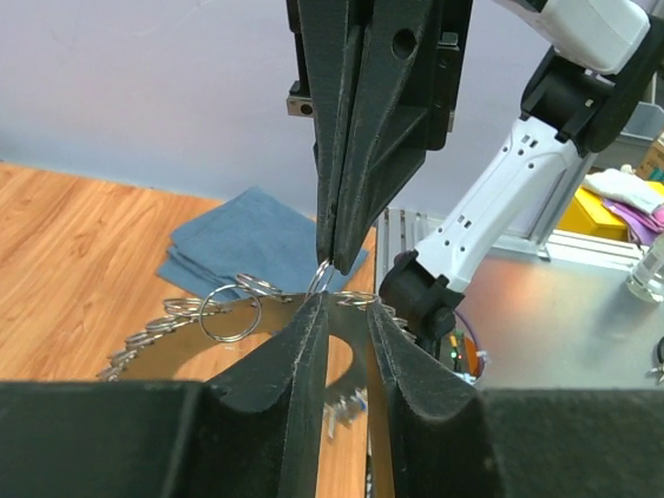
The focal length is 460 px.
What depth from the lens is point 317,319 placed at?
0.121 meters

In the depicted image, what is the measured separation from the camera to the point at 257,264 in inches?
26.25

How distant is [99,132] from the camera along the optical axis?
80.0 cm

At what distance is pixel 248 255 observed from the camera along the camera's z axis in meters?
0.676

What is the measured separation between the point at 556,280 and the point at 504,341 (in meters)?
0.195

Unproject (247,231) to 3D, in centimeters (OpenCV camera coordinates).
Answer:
(-13.0, -2.6, 71.4)

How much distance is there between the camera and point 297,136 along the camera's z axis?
30.33 inches

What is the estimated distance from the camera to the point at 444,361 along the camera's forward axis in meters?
0.602

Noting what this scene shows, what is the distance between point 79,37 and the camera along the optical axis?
698 mm

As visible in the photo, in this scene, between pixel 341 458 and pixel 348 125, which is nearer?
pixel 348 125

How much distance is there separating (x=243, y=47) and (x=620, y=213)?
3.337 feet

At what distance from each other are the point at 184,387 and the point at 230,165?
0.814 m

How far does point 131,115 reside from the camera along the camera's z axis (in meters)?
0.773

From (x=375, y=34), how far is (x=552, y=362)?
607 mm

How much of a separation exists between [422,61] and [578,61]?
0.312 m

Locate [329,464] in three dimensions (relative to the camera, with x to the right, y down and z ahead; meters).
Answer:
(-0.002, 0.228, 0.486)

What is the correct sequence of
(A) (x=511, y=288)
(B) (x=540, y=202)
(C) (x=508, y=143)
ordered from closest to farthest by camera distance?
(C) (x=508, y=143) → (A) (x=511, y=288) → (B) (x=540, y=202)

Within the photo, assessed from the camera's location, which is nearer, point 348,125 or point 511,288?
point 348,125

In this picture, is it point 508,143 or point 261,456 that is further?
point 508,143

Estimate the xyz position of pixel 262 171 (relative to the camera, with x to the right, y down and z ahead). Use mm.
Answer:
(-123, -137, 821)

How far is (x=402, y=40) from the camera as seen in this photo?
0.511 feet

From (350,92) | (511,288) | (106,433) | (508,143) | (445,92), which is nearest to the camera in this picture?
(106,433)

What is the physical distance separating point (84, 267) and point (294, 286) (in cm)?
29.2
